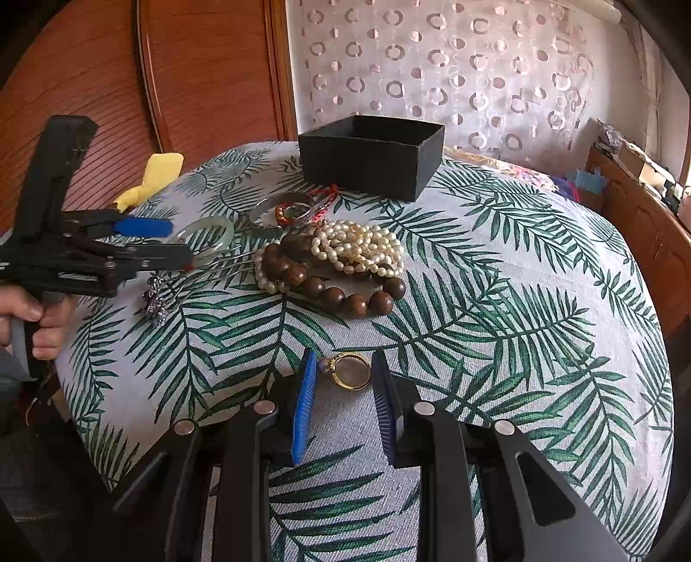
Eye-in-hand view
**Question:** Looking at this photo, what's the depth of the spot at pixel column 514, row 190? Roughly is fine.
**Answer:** It's about 10 inches away.

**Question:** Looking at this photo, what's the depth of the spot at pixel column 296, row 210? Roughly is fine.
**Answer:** It's about 9 inches away.

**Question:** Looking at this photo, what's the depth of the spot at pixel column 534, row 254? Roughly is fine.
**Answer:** It's about 7 inches away.

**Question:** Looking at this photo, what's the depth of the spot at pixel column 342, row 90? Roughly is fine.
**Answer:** It's about 68 inches away.

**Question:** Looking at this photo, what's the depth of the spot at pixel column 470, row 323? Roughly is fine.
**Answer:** It's about 6 inches away.

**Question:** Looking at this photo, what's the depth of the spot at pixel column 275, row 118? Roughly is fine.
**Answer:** It's about 46 inches away.

